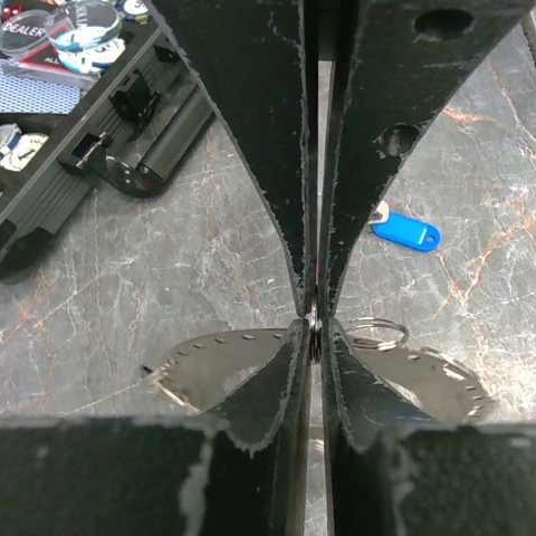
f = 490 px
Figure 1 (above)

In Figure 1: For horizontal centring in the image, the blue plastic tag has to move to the left.
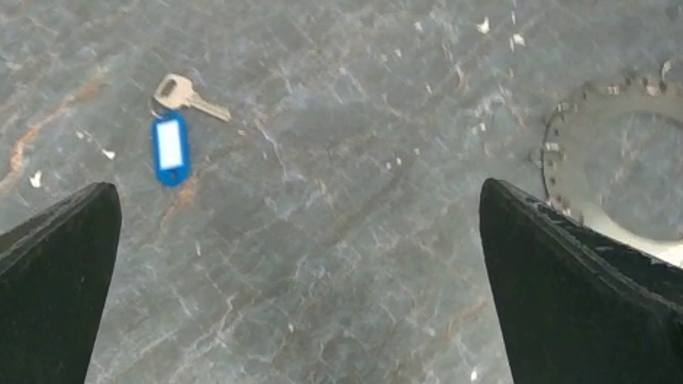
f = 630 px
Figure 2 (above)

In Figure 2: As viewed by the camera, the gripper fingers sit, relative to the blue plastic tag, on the right.
